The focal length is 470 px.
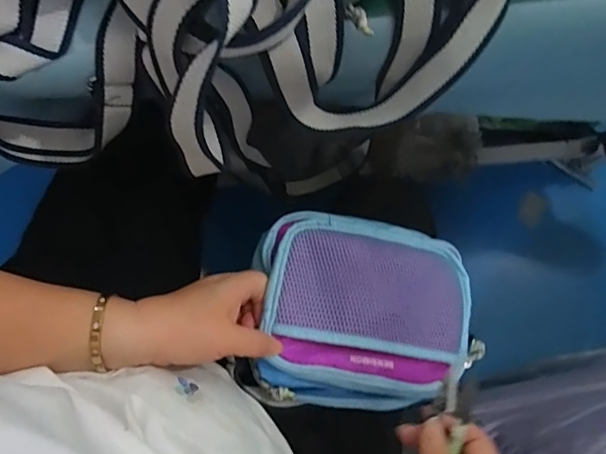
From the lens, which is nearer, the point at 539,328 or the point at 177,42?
the point at 177,42

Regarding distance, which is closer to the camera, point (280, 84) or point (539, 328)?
point (280, 84)

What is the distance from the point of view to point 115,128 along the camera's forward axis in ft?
1.281

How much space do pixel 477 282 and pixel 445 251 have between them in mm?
627

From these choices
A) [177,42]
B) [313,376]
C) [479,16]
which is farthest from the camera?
[313,376]

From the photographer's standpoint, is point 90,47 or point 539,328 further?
point 539,328

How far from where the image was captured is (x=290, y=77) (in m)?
0.326

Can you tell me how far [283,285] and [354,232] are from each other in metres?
0.084

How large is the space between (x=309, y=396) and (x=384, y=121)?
0.251 m

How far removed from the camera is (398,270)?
43.3cm

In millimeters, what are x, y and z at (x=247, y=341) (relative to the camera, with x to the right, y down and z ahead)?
(-42, 88, 357)

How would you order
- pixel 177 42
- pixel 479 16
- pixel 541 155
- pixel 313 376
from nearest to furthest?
pixel 177 42, pixel 479 16, pixel 313 376, pixel 541 155

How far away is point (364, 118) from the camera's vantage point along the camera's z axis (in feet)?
1.338

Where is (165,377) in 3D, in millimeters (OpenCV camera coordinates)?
(-104, 114, 353)

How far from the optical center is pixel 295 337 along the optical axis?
0.388 m

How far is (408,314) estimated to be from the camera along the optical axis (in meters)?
0.421

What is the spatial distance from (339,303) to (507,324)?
2.393 ft

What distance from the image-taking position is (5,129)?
404 mm

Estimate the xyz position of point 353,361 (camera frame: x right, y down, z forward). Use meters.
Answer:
(0.044, 0.115, 0.400)

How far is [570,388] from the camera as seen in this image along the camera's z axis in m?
0.783

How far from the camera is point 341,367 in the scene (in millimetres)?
397

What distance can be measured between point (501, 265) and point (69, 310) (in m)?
0.939

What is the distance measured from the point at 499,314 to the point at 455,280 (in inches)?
24.73
